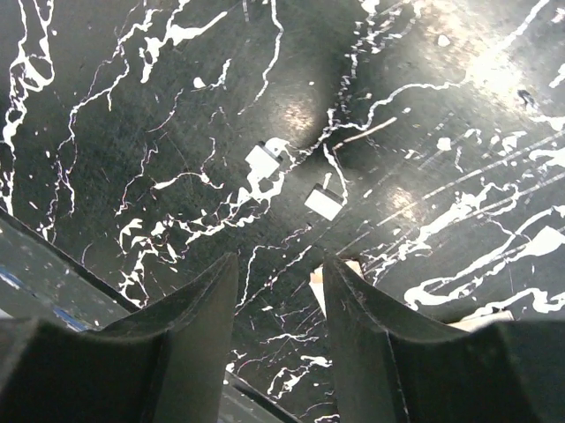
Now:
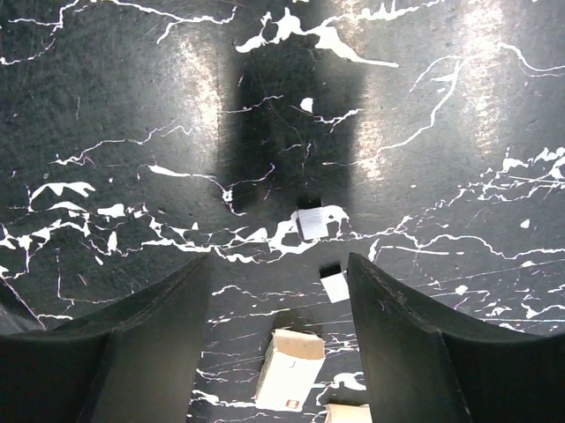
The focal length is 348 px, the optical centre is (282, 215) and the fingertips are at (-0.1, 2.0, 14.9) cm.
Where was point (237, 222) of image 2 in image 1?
[222, 193]
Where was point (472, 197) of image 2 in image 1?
[367, 55]
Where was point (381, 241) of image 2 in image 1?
[329, 144]
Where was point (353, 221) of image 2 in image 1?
[294, 142]
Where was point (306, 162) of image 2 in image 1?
[229, 121]
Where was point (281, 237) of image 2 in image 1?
[257, 187]
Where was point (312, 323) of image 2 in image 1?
[339, 250]
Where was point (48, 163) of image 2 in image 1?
[114, 218]
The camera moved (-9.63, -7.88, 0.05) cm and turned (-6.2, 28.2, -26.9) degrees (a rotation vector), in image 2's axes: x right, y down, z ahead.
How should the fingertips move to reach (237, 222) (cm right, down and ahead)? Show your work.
Same point in image 1: (222, 193)
Lens distortion: small
Corrected for the turn = (222, 193) rotated by (6.2, -28.2, 26.9) degrees = (48, 68)
Disparity in x = 48 - 237 = -189 px
Pixels from centre = 48 - 282 = -234 px
Depth = (focal length * move right - pixels from centre * move ahead) / disparity = (348 * (-9.63) - (-234) * 0.05) / (-189) = (-3351.24 - (-11.7)) / (-189) = -3339.54 / (-189) = 17.7 cm
Right of the camera = (x - centre x) * depth / focal length = (237 - 282) * 17.7 / 348 = -2.3 cm
Down from the camera = (y - centre y) * depth / focal length = (222 - 215) * 17.7 / 348 = 0.4 cm
Offset = (right, down, depth) - fingertips = (-2.3, 0.4, 17.7) - (-0.1, 2.0, 14.9) = (-2.2, -1.6, 2.8) cm
Between the fingers? no
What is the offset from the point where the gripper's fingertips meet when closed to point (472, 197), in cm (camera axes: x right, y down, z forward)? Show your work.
Same point in image 1: (367, 55)
Lens distortion: small
Corrected for the turn = (367, 55) rotated by (6.2, -28.2, 26.9) degrees = (272, 34)
Disparity in x = 272 - 472 = -200 px
Pixels from centre = 272 - 282 = -10 px
Depth = (focal length * move right - pixels from centre * move ahead) / disparity = (348 * (-9.63) - (-10) * 0.05) / (-200) = (-3351.24 - (-0.5)) / (-200) = -3350.74 / (-200) = 16.8 cm
Right of the camera = (x - centre x) * depth / focal length = (472 - 282) * 16.8 / 348 = 9.2 cm
Down from the camera = (y - centre y) * depth / focal length = (197 - 215) * 16.8 / 348 = -0.9 cm
Offset = (right, down, depth) - fingertips = (9.2, -0.9, 16.8) - (-0.1, 2.0, 14.9) = (9.3, -2.9, 1.9) cm
Between the fingers? no
